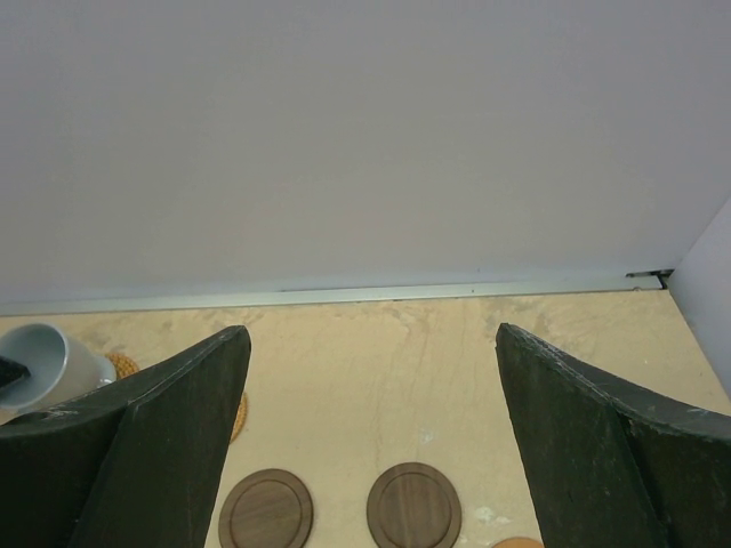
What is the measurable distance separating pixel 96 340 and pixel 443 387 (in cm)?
44.0

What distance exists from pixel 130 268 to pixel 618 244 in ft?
2.09

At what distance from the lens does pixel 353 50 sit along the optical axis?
14.88 inches

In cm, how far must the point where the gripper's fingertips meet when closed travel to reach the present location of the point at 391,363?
39.2

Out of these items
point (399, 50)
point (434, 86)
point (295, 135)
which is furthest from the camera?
point (295, 135)

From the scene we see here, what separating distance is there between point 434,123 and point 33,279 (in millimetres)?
562

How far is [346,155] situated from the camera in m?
0.46

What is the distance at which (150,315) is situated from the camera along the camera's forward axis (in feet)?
1.94

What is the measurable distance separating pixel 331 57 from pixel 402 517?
0.42m

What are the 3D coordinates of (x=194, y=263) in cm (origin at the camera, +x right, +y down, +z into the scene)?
(-23.3, -2.3, 58.1)

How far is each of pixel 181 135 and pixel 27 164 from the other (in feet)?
0.56

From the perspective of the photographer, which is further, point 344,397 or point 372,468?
point 344,397

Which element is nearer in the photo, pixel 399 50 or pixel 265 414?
pixel 399 50

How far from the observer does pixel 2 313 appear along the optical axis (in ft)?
1.99

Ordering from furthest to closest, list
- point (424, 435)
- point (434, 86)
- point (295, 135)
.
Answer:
point (424, 435)
point (295, 135)
point (434, 86)

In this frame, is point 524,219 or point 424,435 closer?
point 424,435

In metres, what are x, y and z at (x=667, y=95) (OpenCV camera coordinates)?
(0.275, -0.174, 0.417)

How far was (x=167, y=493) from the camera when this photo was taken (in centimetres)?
9.2

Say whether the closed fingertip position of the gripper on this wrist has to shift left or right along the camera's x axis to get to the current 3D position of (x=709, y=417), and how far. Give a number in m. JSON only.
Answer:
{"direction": "right", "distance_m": 0.057}

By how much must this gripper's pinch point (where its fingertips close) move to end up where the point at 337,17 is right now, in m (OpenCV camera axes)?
(-0.028, -0.229, 0.208)

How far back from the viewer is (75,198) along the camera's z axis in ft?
1.62

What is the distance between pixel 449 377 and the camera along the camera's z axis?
1.699ft

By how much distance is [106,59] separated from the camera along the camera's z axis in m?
0.38

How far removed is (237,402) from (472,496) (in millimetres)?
373

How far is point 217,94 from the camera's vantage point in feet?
1.33

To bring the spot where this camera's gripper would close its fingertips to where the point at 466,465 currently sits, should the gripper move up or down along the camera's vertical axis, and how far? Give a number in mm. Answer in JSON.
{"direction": "down", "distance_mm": 170}

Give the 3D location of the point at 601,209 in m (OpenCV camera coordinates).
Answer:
(0.267, -0.084, 0.526)
